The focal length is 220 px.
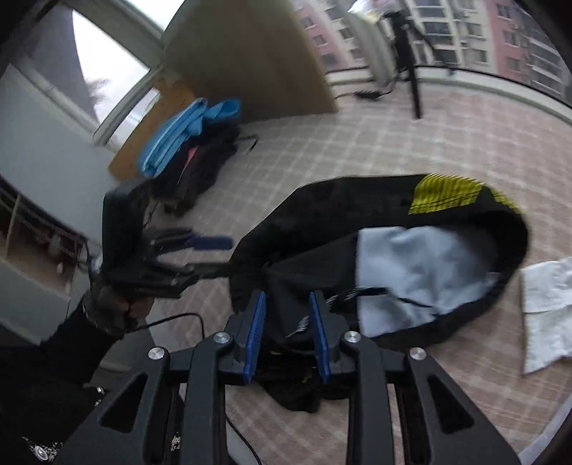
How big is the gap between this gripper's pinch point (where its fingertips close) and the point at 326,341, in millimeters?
55

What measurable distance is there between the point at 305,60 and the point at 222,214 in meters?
0.353

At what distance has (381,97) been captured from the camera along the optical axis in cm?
35.0

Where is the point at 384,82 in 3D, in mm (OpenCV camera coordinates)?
(212, -338, 350)

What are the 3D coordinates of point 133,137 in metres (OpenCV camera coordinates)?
(-0.540, -0.356, 0.576)

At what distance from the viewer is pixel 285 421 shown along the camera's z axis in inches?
7.73

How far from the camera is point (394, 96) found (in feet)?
1.090

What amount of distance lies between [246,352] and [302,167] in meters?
0.346

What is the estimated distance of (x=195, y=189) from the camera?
0.498m

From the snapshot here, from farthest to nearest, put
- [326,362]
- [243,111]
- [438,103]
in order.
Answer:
1. [243,111]
2. [438,103]
3. [326,362]

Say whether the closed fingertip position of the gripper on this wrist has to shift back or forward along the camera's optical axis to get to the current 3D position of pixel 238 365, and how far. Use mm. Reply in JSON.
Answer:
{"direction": "back", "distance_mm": 63}

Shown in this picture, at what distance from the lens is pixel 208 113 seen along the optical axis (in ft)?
1.468

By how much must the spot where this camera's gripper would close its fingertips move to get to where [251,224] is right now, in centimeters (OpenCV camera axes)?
(-6.1, -6.0, 24.5)

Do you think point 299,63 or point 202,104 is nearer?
point 299,63

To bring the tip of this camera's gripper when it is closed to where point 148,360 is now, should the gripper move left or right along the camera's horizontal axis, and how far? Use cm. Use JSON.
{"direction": "left", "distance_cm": 5.1}

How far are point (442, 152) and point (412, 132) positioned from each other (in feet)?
0.211

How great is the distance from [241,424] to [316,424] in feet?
0.373

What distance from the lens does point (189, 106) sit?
16.33 inches

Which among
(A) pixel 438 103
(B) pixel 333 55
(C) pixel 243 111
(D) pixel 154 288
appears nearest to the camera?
(D) pixel 154 288

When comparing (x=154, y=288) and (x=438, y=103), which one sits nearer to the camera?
(x=154, y=288)

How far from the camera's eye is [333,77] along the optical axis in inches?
17.36

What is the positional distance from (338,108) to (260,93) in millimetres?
200

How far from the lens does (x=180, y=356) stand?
2.68 inches

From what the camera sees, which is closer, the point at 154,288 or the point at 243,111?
the point at 154,288

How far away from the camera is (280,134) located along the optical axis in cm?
46.0

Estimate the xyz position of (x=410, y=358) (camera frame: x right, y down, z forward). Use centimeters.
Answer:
(4.4, 4.3, 6.1)

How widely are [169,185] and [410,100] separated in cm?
53.2
